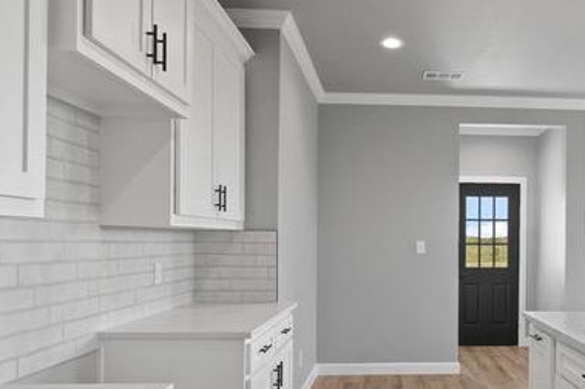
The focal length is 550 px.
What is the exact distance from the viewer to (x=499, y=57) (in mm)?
4116

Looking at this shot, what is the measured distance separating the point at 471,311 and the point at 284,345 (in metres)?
4.13

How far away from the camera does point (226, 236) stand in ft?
11.8

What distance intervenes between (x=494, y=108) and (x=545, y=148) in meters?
1.36

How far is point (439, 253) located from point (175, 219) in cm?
321

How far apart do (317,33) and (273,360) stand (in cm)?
224

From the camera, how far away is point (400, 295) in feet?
16.9

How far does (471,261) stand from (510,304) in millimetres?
738

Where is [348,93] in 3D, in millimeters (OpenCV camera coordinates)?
(579, -933, 5304)

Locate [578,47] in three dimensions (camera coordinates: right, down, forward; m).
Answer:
(2.09, -1.08, 3.76)

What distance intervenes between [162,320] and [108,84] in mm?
1196

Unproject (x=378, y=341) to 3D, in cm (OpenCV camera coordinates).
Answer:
(85, 142, 513)

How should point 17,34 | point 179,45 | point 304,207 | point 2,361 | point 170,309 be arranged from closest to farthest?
point 17,34 → point 2,361 → point 179,45 → point 170,309 → point 304,207

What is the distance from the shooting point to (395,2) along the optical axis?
335cm

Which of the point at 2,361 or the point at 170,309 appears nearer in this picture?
the point at 2,361

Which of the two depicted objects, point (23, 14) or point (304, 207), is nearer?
point (23, 14)

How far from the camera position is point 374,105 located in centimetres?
532

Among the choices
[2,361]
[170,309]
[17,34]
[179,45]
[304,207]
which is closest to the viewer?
[17,34]

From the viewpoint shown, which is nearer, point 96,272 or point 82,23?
point 82,23

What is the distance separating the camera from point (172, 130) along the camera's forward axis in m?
2.54

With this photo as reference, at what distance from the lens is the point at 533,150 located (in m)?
6.48

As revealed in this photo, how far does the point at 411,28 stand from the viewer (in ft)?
12.2

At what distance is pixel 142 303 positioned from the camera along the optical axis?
111 inches
